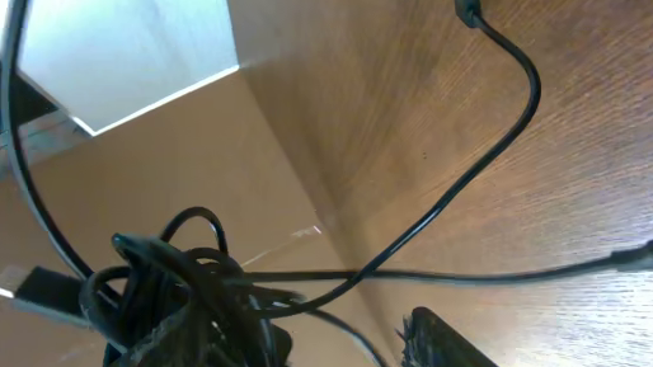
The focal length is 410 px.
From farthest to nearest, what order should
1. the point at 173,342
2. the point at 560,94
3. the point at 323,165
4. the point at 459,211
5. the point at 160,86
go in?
the point at 160,86 > the point at 323,165 > the point at 459,211 > the point at 560,94 > the point at 173,342

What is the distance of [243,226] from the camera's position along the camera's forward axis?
882 mm

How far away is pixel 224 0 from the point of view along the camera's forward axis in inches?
28.75

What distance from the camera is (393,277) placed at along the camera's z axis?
0.581 m

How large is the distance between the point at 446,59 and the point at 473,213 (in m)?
0.116

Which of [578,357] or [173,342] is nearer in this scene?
[173,342]

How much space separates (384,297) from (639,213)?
54.5cm

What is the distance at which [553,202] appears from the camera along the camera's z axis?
0.722 feet

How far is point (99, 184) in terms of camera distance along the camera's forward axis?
0.874 metres

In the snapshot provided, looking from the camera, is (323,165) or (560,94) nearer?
(560,94)

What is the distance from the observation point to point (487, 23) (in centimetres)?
20.1

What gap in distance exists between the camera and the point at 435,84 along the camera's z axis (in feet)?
0.877

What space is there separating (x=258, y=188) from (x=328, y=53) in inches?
21.01

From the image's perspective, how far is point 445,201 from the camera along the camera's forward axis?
1.064 ft

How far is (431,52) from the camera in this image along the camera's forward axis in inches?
9.98

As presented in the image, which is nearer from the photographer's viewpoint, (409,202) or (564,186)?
(564,186)

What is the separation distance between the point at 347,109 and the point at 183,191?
568 mm

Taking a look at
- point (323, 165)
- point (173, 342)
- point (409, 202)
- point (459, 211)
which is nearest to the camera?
point (173, 342)

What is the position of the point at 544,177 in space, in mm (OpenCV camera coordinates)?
(113, -3, 217)

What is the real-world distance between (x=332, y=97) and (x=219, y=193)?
506 millimetres

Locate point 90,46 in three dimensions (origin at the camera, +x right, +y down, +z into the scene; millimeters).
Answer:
(-398, -232, 671)

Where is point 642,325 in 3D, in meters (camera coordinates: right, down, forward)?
(0.152, 0.068, 0.205)

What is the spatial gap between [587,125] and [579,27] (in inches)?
1.65
